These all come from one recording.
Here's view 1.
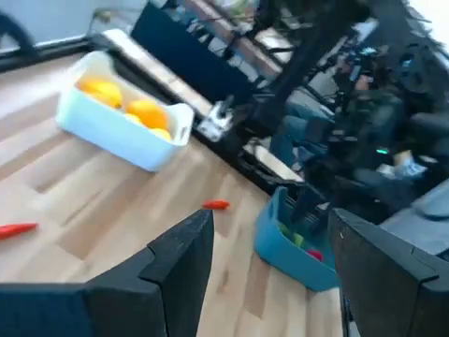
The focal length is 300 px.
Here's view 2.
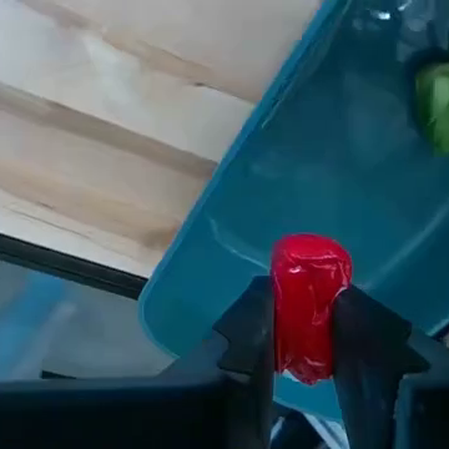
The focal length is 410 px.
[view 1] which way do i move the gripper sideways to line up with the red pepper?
left

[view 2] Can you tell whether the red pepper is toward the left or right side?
right

